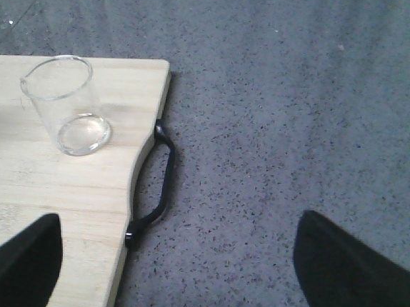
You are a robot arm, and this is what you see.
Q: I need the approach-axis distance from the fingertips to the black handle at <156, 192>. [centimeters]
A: 13 centimeters
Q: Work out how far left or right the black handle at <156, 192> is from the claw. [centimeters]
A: 2 centimeters left
